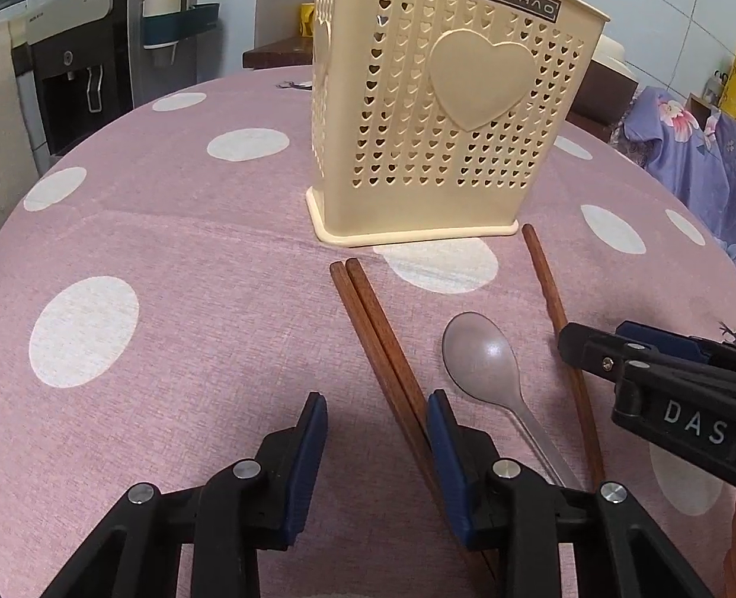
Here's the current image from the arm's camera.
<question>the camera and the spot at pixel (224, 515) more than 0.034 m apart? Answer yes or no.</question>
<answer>Yes.</answer>
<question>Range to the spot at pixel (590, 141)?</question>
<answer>0.440 m.</answer>
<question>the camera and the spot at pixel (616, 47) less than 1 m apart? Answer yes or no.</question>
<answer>Yes.</answer>
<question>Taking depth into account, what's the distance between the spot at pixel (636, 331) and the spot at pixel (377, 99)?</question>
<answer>0.167 m.</answer>
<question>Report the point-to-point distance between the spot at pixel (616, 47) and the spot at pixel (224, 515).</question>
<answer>0.807 m.</answer>
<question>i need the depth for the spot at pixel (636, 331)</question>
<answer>0.149 m.</answer>
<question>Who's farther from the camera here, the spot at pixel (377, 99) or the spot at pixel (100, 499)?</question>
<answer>The spot at pixel (377, 99).</answer>
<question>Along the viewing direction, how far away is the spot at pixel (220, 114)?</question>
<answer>0.322 m.</answer>
